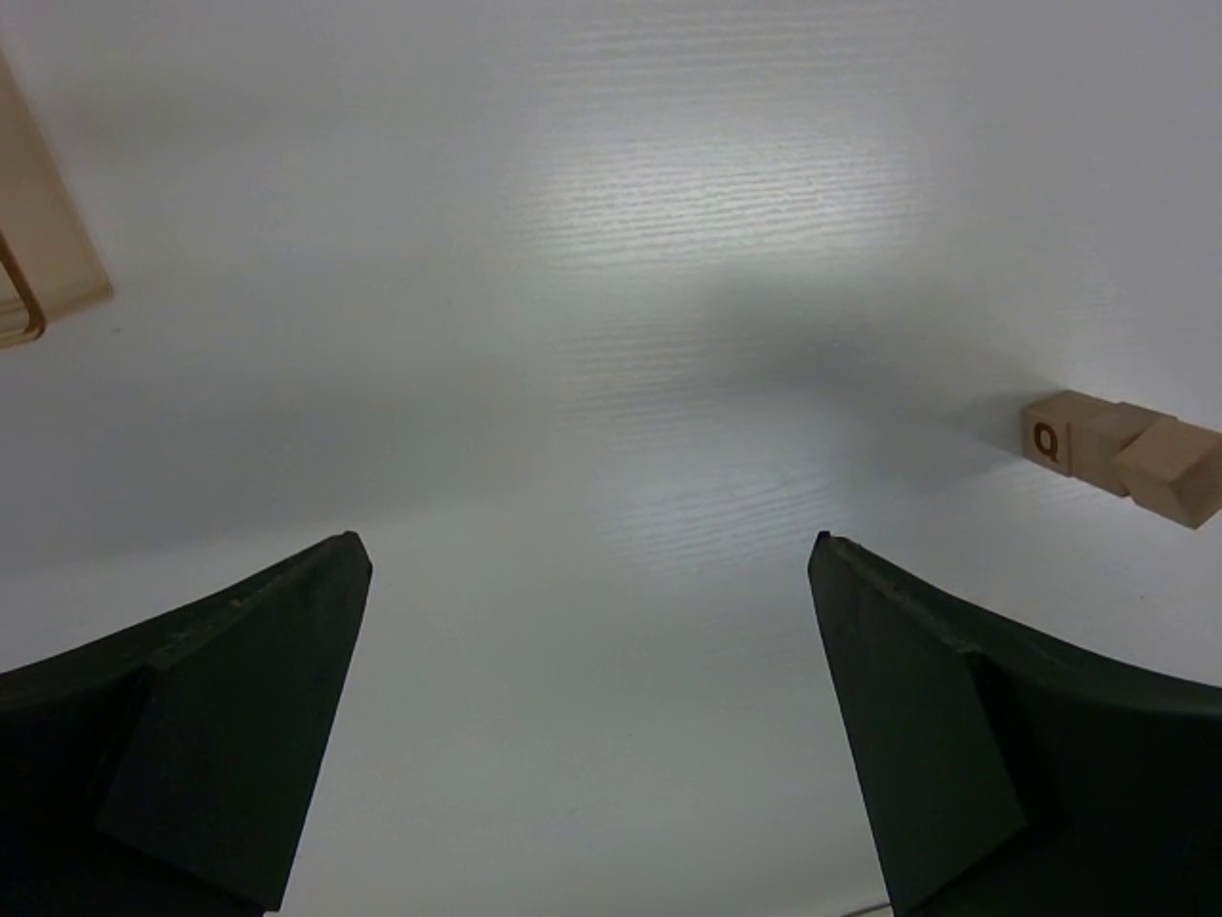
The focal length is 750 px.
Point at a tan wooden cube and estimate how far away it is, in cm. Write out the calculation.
Position in the image: (1110, 430)
Endpoints: (1091, 482), (1129, 405)
Span in the image = √((1129 − 1091)² + (482 − 405)²) = 86 px
True span ≈ 3.9 cm
Depth = focal length × true span / span in the image = 750 × 3.9 / 86 = 34.0 cm
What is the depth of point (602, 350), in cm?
31.2
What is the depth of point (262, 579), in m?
0.117
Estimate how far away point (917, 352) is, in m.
0.348
